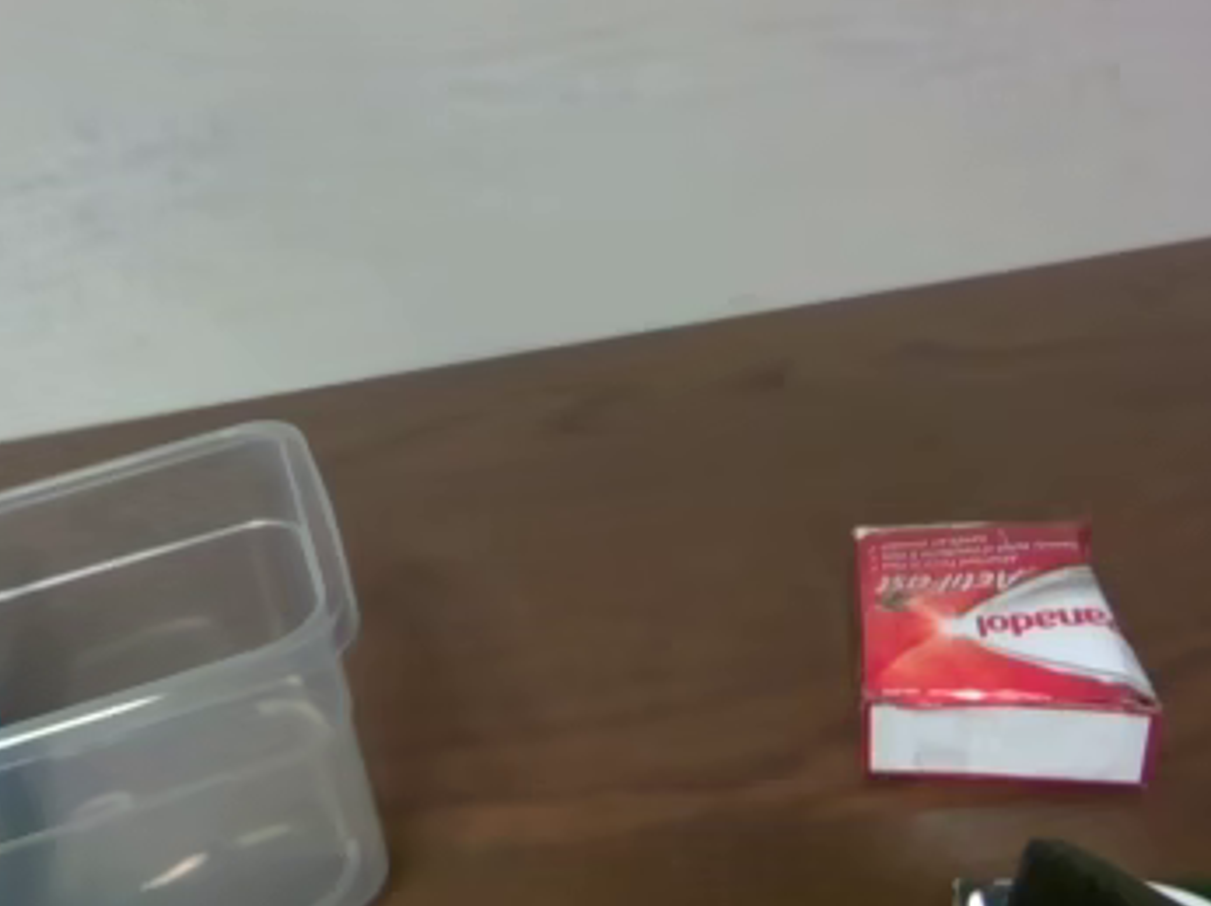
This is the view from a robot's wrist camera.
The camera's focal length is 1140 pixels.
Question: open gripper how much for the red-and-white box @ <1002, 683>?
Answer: Just about 67 mm.

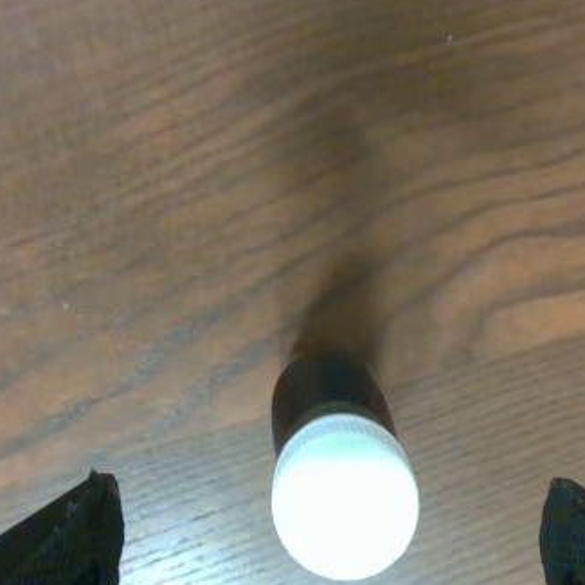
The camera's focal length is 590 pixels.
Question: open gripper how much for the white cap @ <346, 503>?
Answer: Just about 30 mm.

